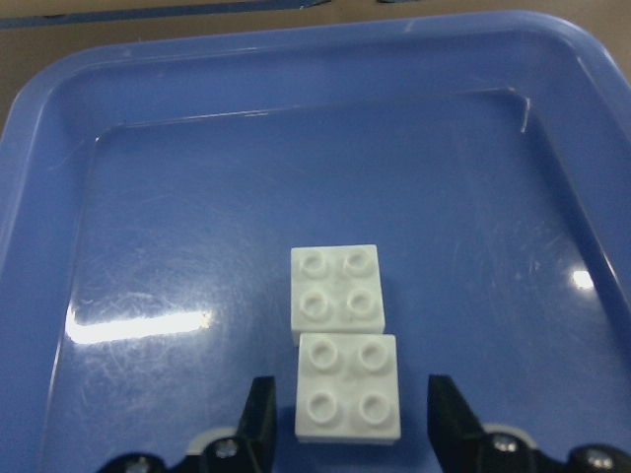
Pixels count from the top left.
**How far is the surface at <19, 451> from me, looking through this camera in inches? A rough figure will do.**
6 inches

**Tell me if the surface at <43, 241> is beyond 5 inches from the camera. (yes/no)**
yes

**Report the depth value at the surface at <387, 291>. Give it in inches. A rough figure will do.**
7 inches

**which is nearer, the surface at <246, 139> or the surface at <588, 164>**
the surface at <588, 164>

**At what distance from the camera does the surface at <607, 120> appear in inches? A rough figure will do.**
7 inches

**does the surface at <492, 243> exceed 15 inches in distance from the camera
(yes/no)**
no

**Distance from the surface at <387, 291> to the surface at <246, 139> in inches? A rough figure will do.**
4 inches

